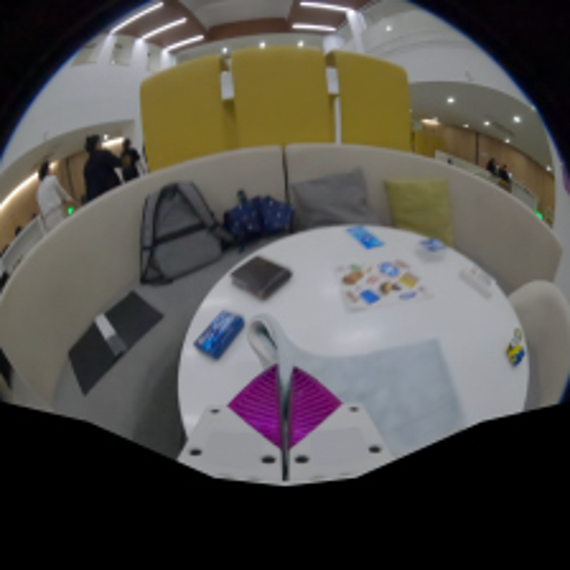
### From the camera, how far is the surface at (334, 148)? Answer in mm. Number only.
1070

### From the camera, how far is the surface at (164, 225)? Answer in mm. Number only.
920

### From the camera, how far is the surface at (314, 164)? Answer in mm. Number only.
1128

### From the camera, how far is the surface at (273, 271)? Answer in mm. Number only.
497

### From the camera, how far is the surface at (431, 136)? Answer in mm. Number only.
5334

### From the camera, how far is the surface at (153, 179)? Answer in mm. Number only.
890

